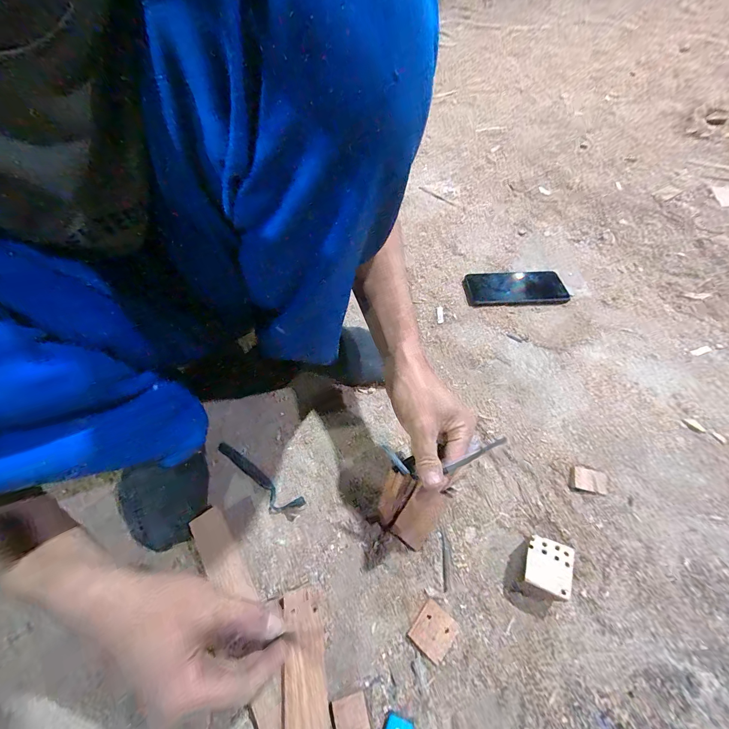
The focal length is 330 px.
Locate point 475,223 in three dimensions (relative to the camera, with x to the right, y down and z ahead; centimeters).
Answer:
(25.9, -33.0, 76.7)

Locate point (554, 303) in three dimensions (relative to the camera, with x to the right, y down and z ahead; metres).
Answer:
(0.338, -0.108, 0.585)

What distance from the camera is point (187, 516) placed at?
1.296 feet

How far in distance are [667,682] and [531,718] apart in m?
0.131

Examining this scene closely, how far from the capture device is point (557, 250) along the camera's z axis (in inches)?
27.74

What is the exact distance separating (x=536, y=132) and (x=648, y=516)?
1331mm

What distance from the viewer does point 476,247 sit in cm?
71.0

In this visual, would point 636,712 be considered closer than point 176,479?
Yes

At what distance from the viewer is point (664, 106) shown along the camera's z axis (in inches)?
53.37

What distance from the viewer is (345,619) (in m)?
0.335

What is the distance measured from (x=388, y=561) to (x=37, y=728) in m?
0.351

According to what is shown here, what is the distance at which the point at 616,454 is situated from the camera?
418 millimetres

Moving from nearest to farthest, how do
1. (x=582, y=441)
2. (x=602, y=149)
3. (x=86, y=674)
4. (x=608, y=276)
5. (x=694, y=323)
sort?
1. (x=86, y=674)
2. (x=582, y=441)
3. (x=694, y=323)
4. (x=608, y=276)
5. (x=602, y=149)

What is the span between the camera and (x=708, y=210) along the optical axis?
84.0 cm

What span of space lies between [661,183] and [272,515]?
1.279 meters

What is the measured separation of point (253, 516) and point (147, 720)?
0.183m

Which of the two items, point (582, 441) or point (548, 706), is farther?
point (582, 441)

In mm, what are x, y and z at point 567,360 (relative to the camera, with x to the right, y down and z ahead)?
(313, -6, 504)

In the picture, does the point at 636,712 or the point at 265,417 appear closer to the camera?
the point at 636,712

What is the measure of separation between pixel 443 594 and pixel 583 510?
187 mm

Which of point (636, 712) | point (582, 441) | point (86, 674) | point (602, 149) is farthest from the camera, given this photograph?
point (602, 149)

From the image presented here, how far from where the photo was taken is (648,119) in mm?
1327

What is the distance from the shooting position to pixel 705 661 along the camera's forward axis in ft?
1.000
